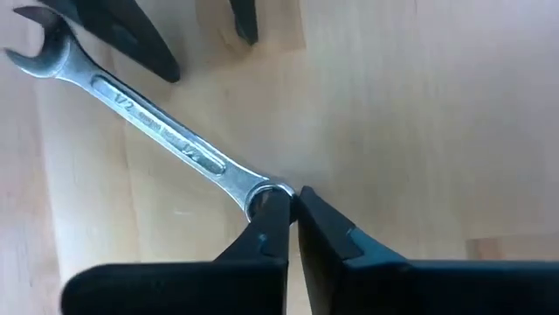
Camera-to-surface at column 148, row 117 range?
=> 3.7 inches
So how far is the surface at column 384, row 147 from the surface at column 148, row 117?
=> 3.0 inches
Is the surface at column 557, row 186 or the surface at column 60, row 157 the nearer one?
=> the surface at column 557, row 186
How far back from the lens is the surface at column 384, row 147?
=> 3.1 inches
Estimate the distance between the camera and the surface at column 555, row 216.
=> 2.8 inches
